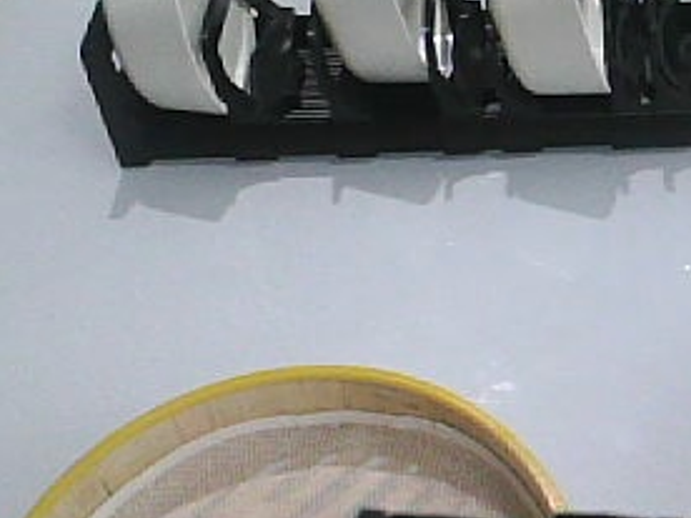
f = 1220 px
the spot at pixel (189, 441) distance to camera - 20.8 in
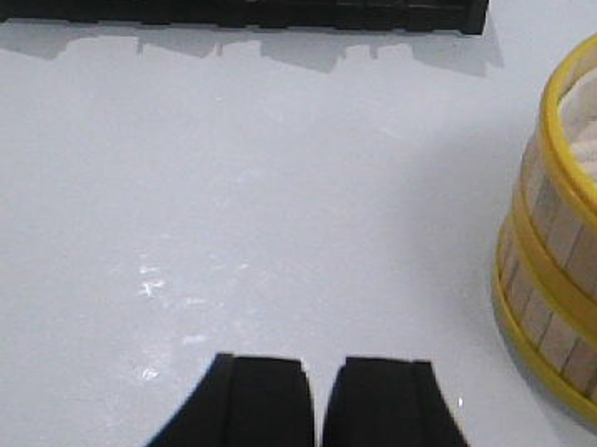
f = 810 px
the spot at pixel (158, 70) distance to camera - 24.5 in
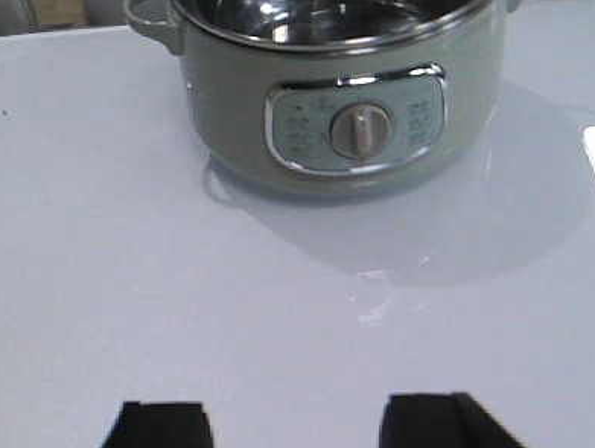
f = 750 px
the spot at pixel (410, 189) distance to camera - 22.3 in
